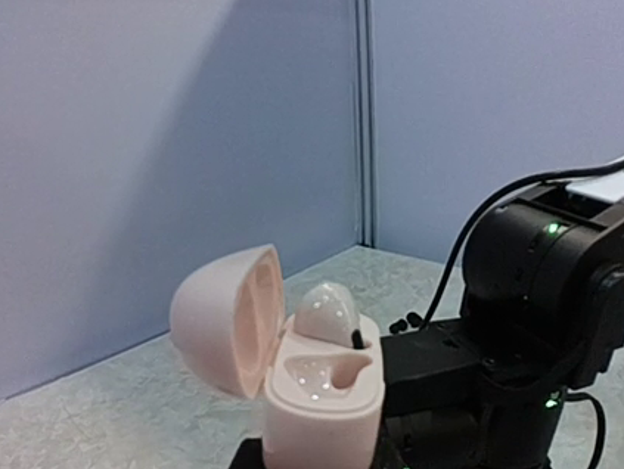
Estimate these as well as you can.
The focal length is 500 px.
- What's the z-distance of the pink charging case at (322, 416) from the camera?
- around 75 mm
- Of the two, the point at (365, 155) and the lid at (227, 320), which is closest to the camera?
- the lid at (227, 320)
- distance from camera to the point at (348, 320)?
- around 98 mm
- Okay, the point at (614, 36) versus the point at (152, 435): which one's closer to the camera?
- the point at (152, 435)
- Tell me if the point at (598, 301) is nearer to the camera than 400 mm.
- yes
